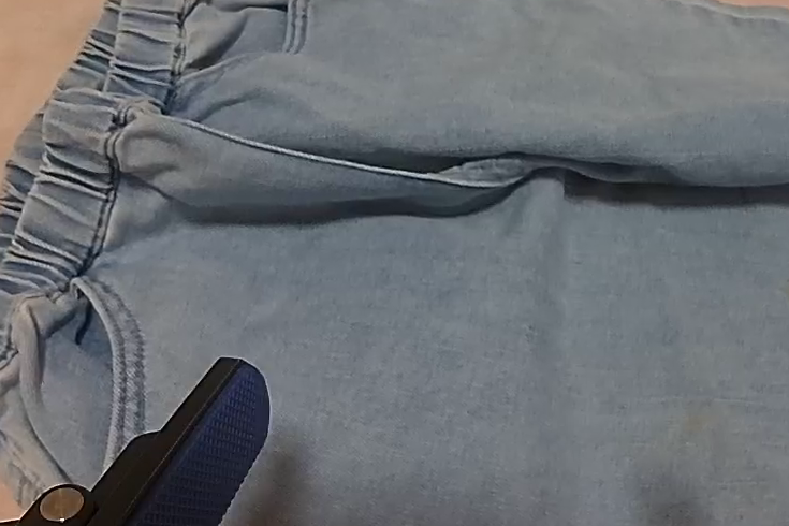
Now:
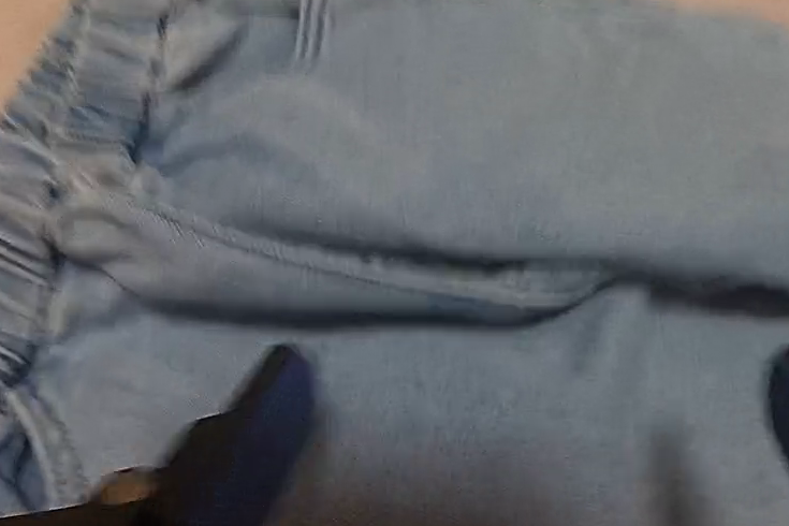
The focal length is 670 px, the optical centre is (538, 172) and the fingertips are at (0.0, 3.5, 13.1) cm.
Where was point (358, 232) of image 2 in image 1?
[341, 144]
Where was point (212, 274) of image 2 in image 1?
[240, 169]
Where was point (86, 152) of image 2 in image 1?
[133, 102]
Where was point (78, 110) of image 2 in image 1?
[119, 82]
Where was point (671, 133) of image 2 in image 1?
[579, 68]
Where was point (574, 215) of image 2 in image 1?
[501, 122]
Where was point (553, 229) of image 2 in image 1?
[485, 132]
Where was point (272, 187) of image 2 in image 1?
[278, 120]
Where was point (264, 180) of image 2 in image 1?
[272, 116]
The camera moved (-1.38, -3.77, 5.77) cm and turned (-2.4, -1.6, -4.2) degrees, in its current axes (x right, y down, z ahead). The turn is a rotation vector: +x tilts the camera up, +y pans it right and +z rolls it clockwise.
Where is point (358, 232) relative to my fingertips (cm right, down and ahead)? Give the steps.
Same point in image 1: (341, 144)
Lens distortion: small
With the camera's turn undone = (341, 144) rotated by (2.4, 1.6, 4.2) degrees = (364, 103)
Disparity in y = 103 - 232 = -129 px
Pixels from centre = 103 - 172 = -69 px
Depth = (focal length * move down - pixels from centre * move ahead) / disparity = (670 * (-3.77) - (-69) * 5.77) / (-129) = (-2525.9 - (-398.13)) / (-129) = -2127.77 / (-129) = 16.5 cm
Right of the camera ≈ -4.6 cm
Down from the camera ≈ 1.5 cm
Offset = (right, down, depth) - fingertips = (-4.6, 1.5, 16.5) - (0.0, 3.5, 13.1) = (-4.6, -2.0, 3.4) cm
Between the fingers? no
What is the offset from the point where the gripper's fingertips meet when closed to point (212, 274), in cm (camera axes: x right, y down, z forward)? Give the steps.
Same point in image 1: (240, 169)
Lens distortion: too large to triangulate
Depth by eye ≈ 13.8 cm
Right of the camera ≈ -7.4 cm
Down from the camera ≈ 2.3 cm
Offset = (right, down, depth) - fingertips = (-7.4, 2.3, 13.8) - (0.0, 3.5, 13.1) = (-7.4, -1.2, 0.7) cm
Between the fingers? no
